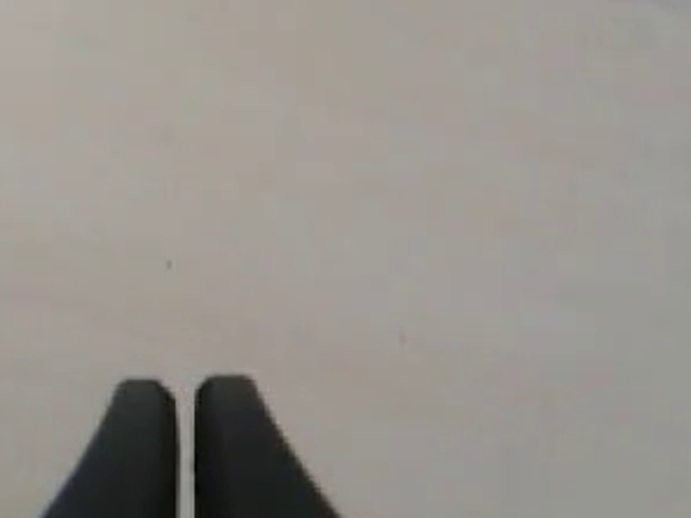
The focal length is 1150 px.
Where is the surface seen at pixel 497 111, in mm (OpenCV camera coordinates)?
(74, -73, 578)

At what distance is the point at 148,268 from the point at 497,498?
0.167 metres

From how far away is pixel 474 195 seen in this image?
0.549 m

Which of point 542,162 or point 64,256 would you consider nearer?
point 64,256

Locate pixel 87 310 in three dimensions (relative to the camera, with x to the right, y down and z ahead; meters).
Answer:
(-0.105, 0.022, 0.468)

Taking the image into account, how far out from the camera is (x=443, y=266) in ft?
1.725

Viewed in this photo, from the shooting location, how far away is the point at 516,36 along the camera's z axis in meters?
0.606

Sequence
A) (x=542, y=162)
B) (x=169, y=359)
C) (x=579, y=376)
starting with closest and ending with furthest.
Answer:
(x=169, y=359) < (x=579, y=376) < (x=542, y=162)

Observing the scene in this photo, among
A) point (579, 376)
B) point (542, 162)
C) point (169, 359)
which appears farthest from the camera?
point (542, 162)

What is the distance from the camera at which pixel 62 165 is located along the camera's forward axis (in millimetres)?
498

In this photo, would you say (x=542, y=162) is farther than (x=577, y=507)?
Yes

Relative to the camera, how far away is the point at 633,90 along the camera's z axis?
60.9cm

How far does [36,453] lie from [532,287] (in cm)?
23.0

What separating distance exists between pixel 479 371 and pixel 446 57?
170mm

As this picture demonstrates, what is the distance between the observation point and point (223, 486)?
95mm

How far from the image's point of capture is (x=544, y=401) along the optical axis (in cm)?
50.5

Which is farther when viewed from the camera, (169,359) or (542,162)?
(542,162)

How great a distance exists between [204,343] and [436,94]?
18.3cm

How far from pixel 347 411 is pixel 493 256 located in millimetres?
107

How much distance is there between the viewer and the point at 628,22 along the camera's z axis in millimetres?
631

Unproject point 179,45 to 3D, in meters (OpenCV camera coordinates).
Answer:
(-0.080, -0.103, 0.547)

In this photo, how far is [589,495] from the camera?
0.490 meters

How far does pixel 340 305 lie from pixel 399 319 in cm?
2.6
